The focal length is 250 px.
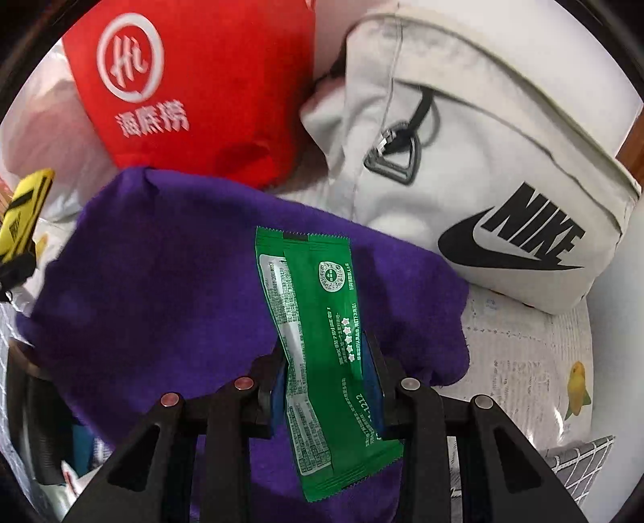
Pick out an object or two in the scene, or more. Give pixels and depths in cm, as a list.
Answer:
- green snack packet [318,334]: 10.3 cm
- grey-white Nike bag [483,181]: 11.8 cm

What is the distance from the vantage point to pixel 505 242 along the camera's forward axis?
5.27 inches

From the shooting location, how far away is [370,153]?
14.1 centimetres

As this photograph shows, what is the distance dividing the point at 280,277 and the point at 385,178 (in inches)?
3.62

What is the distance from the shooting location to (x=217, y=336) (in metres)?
0.153

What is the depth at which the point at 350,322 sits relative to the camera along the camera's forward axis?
0.365 ft

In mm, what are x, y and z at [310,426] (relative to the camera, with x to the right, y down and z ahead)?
(-7, 64, 90)

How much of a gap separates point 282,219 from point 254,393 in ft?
0.416

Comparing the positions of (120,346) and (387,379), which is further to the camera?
(120,346)

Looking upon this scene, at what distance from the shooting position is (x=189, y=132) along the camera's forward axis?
151 millimetres

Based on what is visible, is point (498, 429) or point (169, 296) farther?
point (169, 296)

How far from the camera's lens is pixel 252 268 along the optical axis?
17.7cm

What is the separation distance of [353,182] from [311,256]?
76 mm

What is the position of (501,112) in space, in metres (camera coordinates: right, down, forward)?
(0.102, -0.095, 0.094)

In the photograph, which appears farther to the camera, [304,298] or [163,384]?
[163,384]

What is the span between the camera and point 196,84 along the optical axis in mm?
113

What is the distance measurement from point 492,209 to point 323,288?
114 millimetres

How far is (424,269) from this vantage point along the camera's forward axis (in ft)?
0.502
